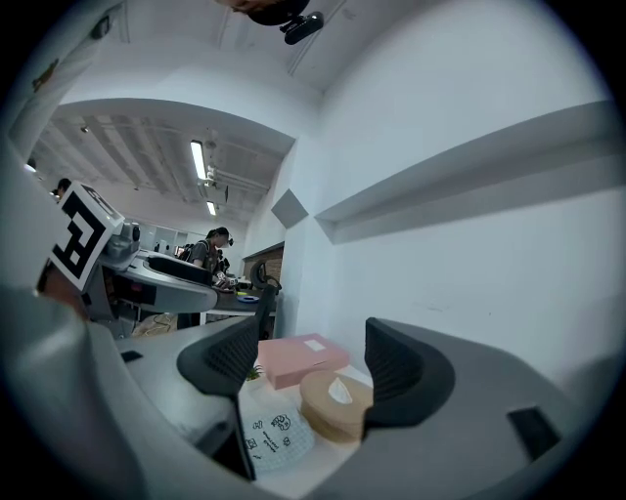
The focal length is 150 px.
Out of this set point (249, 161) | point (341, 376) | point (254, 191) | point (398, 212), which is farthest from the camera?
point (254, 191)

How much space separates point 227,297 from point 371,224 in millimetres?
1697

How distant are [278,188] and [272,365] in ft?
3.63

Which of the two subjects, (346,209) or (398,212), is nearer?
(398,212)

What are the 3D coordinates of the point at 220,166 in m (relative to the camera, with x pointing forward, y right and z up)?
(2.568, -1.951, 1.669)

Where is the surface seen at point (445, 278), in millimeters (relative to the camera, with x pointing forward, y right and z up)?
(366, 412, -103)

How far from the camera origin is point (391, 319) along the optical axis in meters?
0.49

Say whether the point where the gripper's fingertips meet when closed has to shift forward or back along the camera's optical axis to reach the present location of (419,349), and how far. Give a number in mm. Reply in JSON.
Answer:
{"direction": "back", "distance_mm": 63}

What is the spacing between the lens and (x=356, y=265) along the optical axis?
719 millimetres

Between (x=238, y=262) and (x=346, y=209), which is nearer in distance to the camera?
(x=346, y=209)

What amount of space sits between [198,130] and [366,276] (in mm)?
2849

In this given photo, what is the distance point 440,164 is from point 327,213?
57.5 centimetres

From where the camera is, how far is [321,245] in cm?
88.9

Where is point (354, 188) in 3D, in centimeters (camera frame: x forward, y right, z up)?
(59.7, 17.5, 24.5)

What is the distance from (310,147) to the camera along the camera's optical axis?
0.96 meters

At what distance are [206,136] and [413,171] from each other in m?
2.76

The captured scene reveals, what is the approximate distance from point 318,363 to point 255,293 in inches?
76.99

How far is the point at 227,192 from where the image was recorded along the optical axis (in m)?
3.22

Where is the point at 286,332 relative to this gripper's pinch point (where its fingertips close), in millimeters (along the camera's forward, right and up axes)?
(727, -165, -487)

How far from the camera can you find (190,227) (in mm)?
3800

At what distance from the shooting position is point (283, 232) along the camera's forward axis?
4.926ft

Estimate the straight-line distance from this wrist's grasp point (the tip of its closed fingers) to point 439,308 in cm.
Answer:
49.5

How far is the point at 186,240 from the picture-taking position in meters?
3.70

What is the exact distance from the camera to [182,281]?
0.12 metres

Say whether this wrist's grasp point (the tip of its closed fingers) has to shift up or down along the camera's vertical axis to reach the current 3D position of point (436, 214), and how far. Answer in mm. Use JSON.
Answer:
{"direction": "up", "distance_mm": 164}

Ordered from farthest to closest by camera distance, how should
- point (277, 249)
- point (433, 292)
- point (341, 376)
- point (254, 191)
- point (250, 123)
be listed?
point (254, 191) > point (277, 249) > point (250, 123) > point (433, 292) > point (341, 376)

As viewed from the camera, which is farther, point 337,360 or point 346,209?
point 346,209
